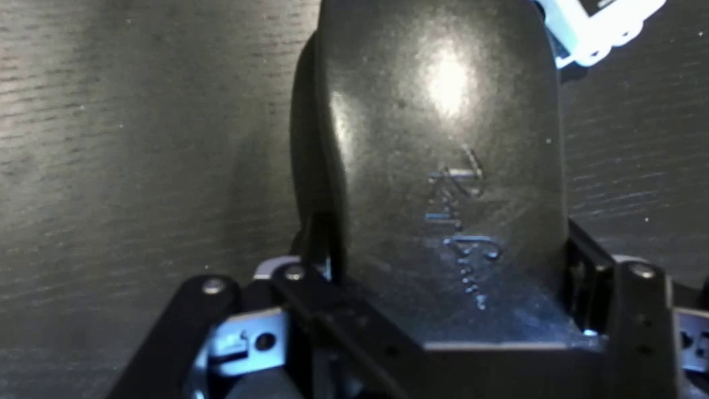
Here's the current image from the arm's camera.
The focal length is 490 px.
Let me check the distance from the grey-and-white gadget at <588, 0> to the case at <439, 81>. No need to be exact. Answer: 0.06 m
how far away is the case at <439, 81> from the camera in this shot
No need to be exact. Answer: 0.14 m
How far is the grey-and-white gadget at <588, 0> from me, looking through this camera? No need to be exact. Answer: 0.15 m
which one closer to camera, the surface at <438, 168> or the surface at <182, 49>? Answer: the surface at <438, 168>
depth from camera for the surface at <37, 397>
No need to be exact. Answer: 0.16 m
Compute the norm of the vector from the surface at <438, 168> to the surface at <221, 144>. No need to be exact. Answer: 0.08 m
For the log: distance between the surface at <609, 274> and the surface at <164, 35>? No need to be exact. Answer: 0.16 m
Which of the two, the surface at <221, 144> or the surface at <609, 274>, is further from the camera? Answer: the surface at <221, 144>
